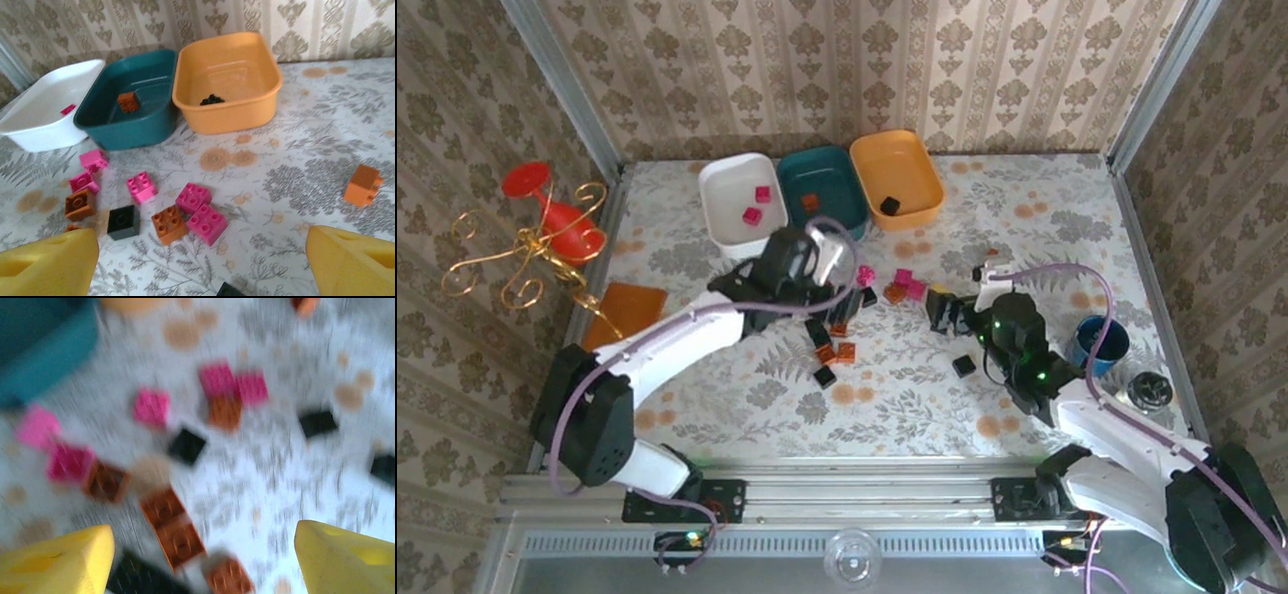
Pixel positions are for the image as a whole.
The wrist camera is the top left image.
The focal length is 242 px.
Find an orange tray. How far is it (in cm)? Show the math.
Pixel: (228, 117)
Endpoints: (172, 93), (281, 74)
Size in the image = √((281 − 172)² + (93 − 74)²) = 111 px
Physical size ≈ 16.3 cm
Depth = focal length × physical size / size in the image = 242 × 16.3 / 111 = 35.5 cm
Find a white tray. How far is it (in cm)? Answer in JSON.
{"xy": [37, 136], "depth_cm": 40.8}
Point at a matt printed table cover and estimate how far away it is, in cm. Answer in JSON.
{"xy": [296, 185], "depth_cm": 28.8}
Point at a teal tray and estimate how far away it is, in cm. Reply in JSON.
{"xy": [136, 132], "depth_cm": 36.1}
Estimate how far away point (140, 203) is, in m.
0.319
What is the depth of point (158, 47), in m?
0.563
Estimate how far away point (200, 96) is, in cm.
46.2
